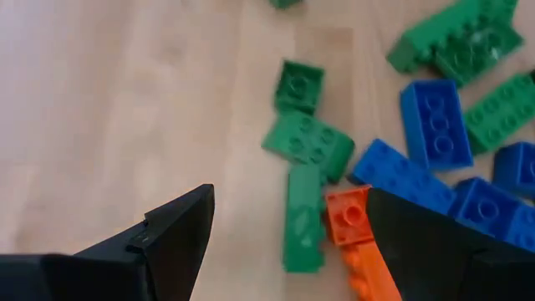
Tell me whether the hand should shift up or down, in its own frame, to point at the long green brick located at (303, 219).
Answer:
down
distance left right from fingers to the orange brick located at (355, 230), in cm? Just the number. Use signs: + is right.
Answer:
4.4
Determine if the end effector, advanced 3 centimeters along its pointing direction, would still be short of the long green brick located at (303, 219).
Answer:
yep
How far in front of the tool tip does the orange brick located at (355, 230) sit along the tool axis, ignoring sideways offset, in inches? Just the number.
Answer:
1.8
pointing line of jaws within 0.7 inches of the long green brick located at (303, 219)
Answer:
nope
